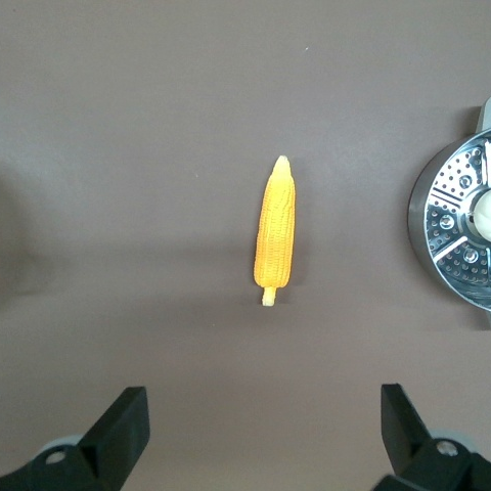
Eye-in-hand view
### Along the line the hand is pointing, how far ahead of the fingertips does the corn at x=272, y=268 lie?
37.5 cm

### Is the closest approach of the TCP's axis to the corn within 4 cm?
yep

